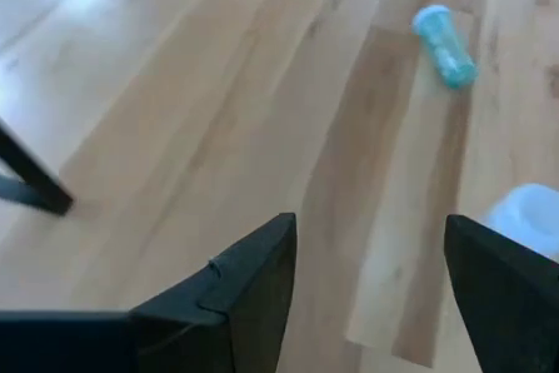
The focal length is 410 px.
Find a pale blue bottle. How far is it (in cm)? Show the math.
Location: (432, 24)
Edges: (426, 8), (463, 85)
Size in the image = sqrt((463 - 426)^2 + (85 - 8)^2) = 85 px
Physical size: about 6.5 cm
Distance = focal length * physical size / size in the image = 410 * 6.5 / 85 = 31.4 cm
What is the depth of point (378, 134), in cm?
26.5
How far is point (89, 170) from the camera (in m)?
0.23
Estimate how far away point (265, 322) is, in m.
0.07
